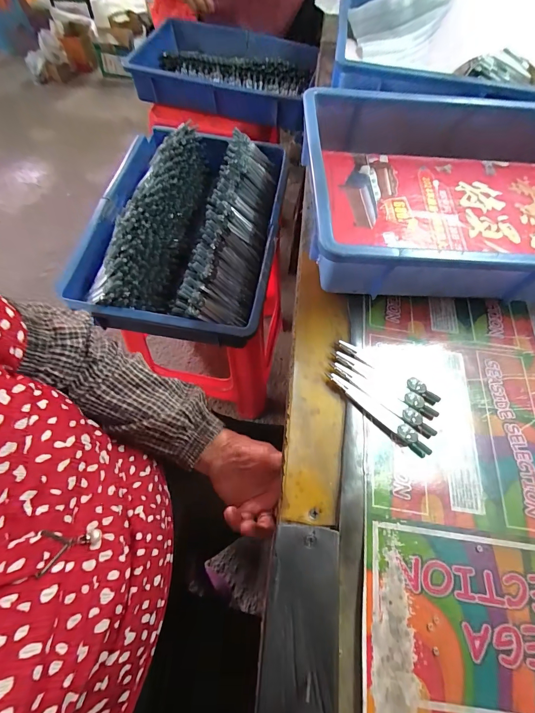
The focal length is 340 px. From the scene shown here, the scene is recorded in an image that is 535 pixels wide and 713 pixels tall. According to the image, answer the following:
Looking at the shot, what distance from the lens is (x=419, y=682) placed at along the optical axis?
23.3cm

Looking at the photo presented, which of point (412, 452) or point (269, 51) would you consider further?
point (269, 51)

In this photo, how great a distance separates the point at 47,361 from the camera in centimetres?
32.1

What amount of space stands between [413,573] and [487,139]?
1.834ft

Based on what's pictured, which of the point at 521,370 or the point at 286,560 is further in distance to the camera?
the point at 521,370

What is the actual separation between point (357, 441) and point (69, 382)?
0.291 metres

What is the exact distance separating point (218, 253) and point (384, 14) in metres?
0.556

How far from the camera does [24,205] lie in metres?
1.387

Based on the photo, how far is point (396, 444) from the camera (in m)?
0.309

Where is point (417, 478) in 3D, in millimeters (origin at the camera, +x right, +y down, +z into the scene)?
(129, 105, 296)

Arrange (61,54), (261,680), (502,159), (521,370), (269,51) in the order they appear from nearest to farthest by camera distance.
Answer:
(261,680) < (521,370) < (502,159) < (269,51) < (61,54)

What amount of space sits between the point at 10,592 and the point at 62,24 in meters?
2.595

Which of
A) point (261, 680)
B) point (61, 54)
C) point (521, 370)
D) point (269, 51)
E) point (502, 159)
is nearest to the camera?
point (261, 680)

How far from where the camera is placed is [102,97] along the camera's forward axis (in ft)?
5.529

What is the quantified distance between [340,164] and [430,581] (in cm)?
49.3

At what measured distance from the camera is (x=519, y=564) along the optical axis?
271mm

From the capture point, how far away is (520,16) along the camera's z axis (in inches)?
22.49

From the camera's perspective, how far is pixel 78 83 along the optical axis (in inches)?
69.11

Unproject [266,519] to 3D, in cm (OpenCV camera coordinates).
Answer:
(-0.1, 16.4, 34.4)

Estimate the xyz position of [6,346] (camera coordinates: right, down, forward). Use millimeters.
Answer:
(-200, -7, 262)

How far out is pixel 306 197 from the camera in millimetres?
457

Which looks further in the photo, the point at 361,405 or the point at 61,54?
the point at 61,54

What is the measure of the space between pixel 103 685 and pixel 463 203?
2.108 ft
